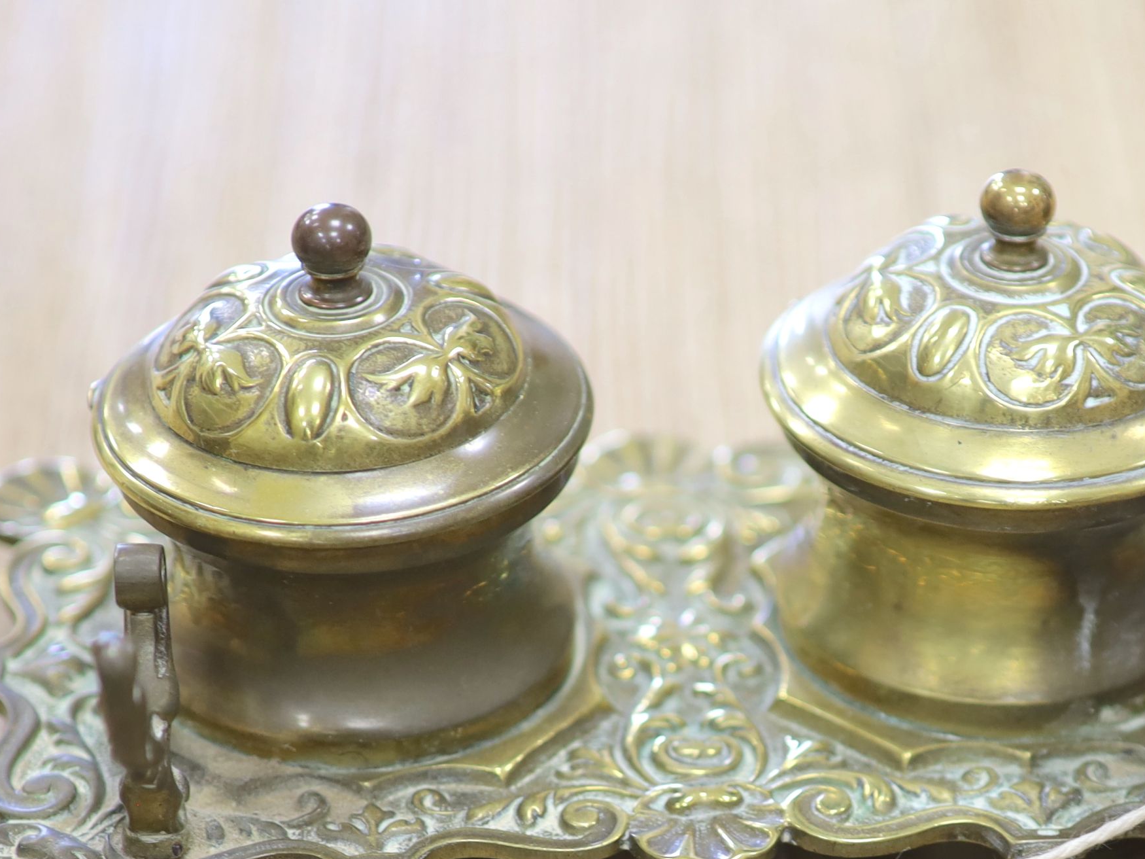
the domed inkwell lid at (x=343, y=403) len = 2.5 in
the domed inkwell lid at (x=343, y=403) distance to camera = 14.5 in
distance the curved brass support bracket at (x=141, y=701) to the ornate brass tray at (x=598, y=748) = 2.6 in
